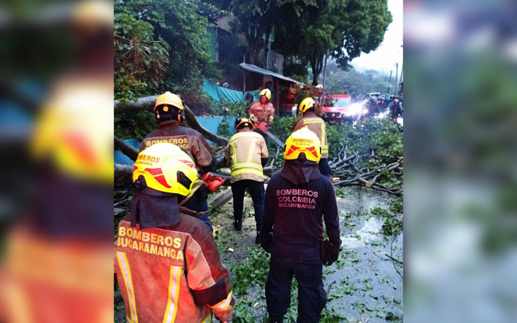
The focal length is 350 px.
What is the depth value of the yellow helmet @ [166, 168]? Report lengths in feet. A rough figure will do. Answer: 6ft.
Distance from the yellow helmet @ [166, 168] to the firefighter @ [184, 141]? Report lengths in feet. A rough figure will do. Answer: 5ft.
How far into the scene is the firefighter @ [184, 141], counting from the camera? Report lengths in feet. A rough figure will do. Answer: 10ft.
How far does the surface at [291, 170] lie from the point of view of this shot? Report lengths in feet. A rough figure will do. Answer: 8ft.
